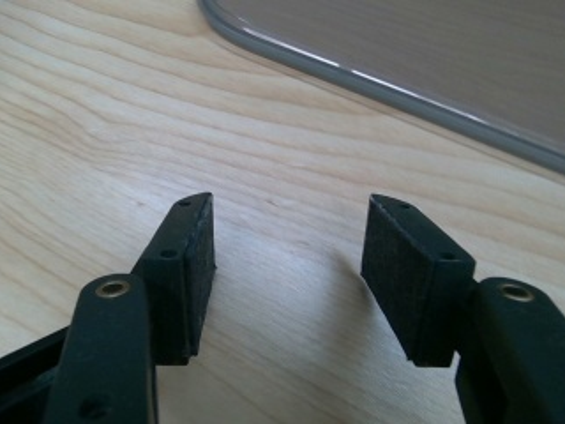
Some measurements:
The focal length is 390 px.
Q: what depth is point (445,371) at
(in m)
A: Approximately 0.102 m.
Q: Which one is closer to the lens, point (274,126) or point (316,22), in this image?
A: Closer: point (274,126)
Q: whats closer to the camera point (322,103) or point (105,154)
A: Point (105,154), I think.
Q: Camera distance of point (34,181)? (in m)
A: Depth: 0.114 m.
